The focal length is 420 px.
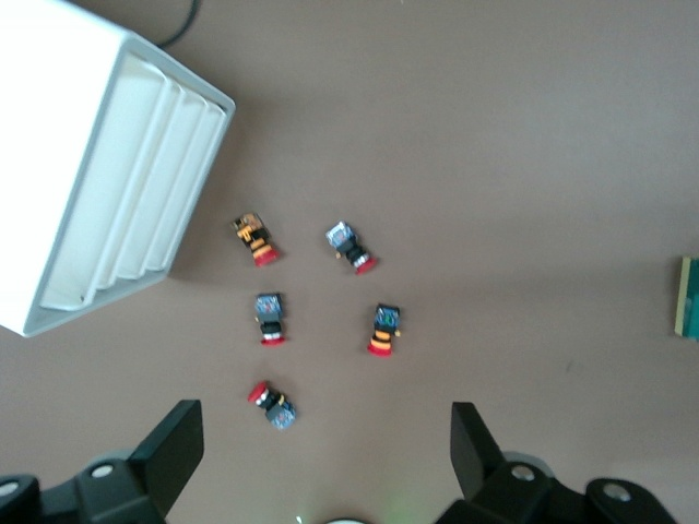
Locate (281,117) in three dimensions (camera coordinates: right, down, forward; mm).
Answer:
(-104, -216, 611)

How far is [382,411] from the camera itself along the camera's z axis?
68.5 cm

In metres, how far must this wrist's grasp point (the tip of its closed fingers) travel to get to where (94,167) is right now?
0.34

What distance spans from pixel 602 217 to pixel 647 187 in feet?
0.25

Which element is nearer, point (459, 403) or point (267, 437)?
point (459, 403)

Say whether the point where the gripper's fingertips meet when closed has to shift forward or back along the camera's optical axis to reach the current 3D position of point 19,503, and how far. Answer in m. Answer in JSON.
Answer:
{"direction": "back", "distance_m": 0.070}

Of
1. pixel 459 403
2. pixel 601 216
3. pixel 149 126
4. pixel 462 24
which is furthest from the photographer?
pixel 601 216

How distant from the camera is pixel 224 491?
2.353 ft

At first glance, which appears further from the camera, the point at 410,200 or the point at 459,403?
the point at 410,200

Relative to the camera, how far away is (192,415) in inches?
5.66

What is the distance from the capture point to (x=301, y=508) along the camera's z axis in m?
0.72

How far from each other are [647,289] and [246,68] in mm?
683

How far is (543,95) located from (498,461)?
2.009ft

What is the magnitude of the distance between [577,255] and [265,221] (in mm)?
473

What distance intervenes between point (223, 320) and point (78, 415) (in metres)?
0.30

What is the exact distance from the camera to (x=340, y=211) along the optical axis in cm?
63.2

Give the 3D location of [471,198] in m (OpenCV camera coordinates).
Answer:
(0.175, -0.101, 0.625)

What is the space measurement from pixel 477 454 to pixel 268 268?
55.9 cm

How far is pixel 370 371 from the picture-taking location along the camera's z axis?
2.212 feet

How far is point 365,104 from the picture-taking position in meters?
0.60

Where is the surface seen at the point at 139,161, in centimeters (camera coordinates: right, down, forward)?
(-21.7, -10.7, 42.7)

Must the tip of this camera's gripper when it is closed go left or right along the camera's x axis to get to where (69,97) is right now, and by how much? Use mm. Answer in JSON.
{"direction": "left", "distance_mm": 218}

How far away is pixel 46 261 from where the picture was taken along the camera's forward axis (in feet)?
1.19

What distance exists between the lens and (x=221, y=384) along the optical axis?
68.4 centimetres

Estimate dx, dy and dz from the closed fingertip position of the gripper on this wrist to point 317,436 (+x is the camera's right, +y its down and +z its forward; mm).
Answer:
(-48, 217, 531)

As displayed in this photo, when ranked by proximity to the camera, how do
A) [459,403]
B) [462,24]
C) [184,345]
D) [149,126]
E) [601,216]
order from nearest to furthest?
[459,403] → [149,126] → [462,24] → [601,216] → [184,345]
